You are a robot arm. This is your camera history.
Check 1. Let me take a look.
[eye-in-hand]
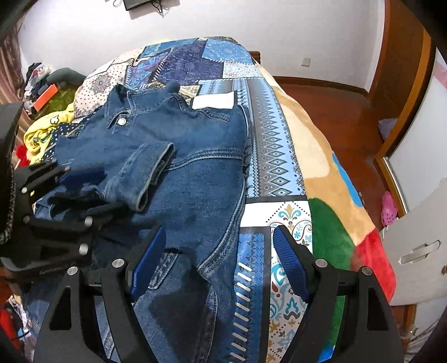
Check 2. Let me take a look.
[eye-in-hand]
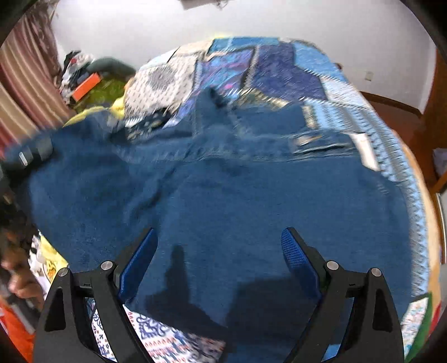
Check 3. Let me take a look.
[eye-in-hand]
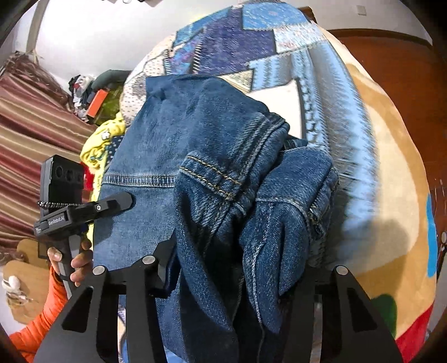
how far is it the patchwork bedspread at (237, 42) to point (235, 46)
1.7 cm
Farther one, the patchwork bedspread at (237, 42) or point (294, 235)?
the patchwork bedspread at (237, 42)
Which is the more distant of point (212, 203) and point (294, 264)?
point (212, 203)
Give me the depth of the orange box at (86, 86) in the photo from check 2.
95.6 cm
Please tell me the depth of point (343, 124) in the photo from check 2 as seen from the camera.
25.7 cm
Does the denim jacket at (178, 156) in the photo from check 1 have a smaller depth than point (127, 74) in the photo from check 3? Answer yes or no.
yes
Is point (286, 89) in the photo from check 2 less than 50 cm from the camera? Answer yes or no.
yes
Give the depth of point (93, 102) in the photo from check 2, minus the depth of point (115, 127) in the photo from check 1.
82.0 cm
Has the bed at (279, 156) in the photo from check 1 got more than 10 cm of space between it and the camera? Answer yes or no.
yes
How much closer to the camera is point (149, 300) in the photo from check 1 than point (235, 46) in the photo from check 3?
21.5 cm
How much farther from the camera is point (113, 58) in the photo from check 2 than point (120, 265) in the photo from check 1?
96.2 cm
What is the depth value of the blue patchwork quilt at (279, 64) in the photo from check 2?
38.2 cm
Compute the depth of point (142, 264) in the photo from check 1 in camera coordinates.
7.1 cm
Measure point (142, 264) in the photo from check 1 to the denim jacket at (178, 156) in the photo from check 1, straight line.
15.4 cm
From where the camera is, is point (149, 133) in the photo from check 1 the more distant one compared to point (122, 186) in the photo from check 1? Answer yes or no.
yes
